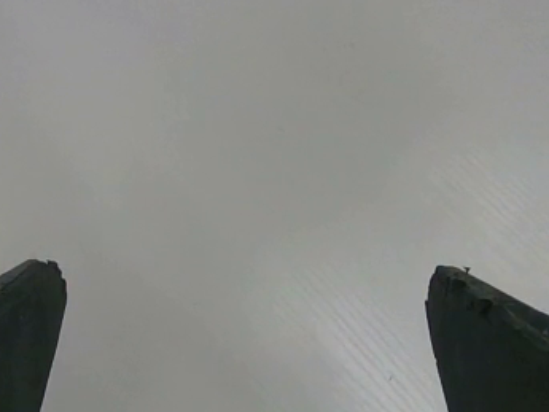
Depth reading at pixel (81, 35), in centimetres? 39.1 centimetres.
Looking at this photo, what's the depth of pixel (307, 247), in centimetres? 36.1 centimetres.
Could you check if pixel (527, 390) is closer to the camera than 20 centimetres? Yes.
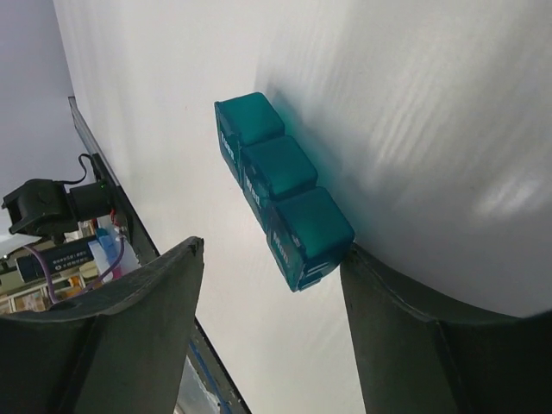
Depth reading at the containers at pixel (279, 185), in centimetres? 13.1 centimetres.
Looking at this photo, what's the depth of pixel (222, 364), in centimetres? 38.4 centimetres.
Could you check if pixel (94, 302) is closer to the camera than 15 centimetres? Yes.
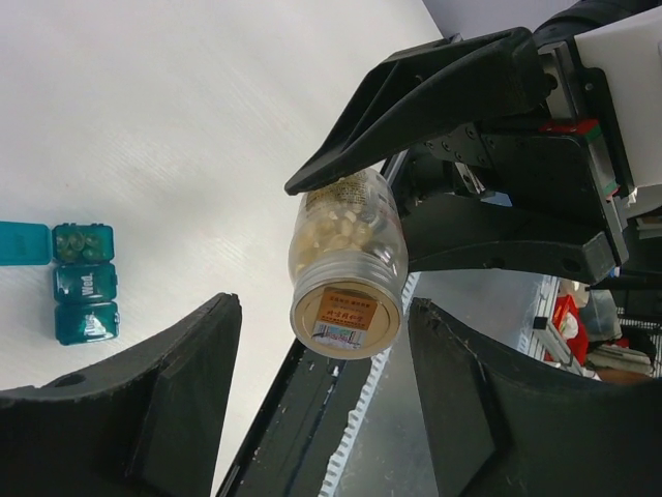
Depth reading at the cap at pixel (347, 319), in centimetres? 13.8 centimetres.
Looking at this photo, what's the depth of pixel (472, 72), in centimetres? 12.6 centimetres.
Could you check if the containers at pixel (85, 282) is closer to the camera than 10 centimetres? No.
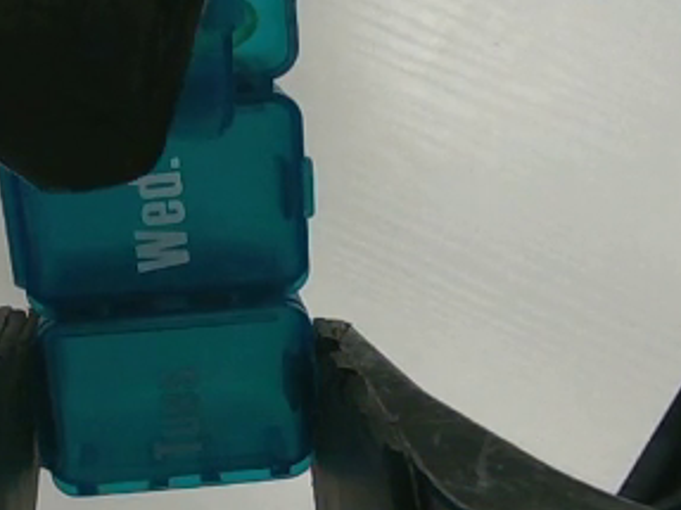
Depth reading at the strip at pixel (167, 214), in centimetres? 11.9 centimetres.
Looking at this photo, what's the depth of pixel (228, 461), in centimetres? 13.4 centimetres.
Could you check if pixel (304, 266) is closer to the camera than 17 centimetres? Yes.
